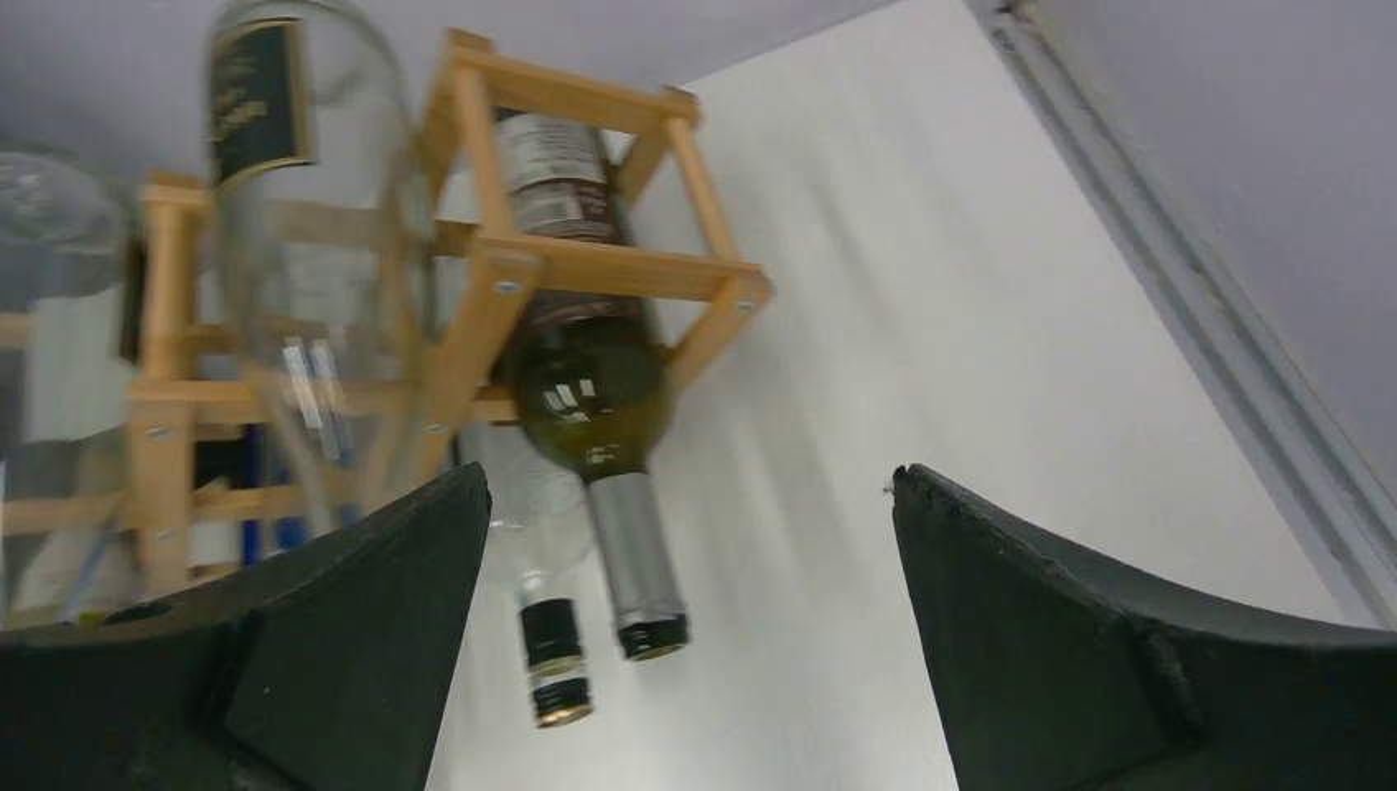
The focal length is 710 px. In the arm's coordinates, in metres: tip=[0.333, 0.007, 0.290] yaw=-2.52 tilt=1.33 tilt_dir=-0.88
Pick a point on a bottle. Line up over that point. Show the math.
Bottle: pixel (322, 206)
Spot straight below the gripper: (824, 632)
Error right in the picture ≈ -0.148 m
Error up in the picture ≈ 0.125 m
Picture right, in the arm's axes = (cos(yaw), sin(yaw)) = (cos(-2.52), sin(-2.52)) = (-0.813, -0.582)
Picture up, in the arm's axes = (-sin(yaw), cos(yaw)) = (0.582, -0.813)
Move = error right × picture right + error up × picture up = -0.148 × (-0.813, -0.582) + 0.125 × (0.582, -0.813) = (0.193, -0.015) m
Goal = tip + move = (0.333, 0.007) + (0.193, -0.015) = (0.526, -0.008) m
Distance to move = √(0.193² + (-0.015)²) = 0.194 m
Lined up before moving (within 0.02 m)? 0.194 ≥ 0.02, so no
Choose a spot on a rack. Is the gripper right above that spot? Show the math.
Rack: pixel (186, 407)
Spot straight below the gripper: (824, 632)
Error right in the picture ≈ -0.216 m
Error up in the picture ≈ 0.062 m
Picture right, in the arm's axes = (cos(yaw), sin(yaw)) = (cos(-2.52), sin(-2.52)) = (-0.813, -0.582)
Picture up, in the arm's axes = (-sin(yaw), cos(yaw)) = (0.582, -0.813)
Move = error right × picture right + error up × picture up = -0.216 × (-0.813, -0.582) + 0.062 × (0.582, -0.813) = (0.212, 0.075) m
Goal = tip + move = (0.333, 0.007) + (0.212, 0.075) = (0.545, 0.082) m
Distance to move = √(0.212² + 0.075²) = 0.225 m
Lined up (within 0.02 m)? 0.225 ≥ 0.02, so no
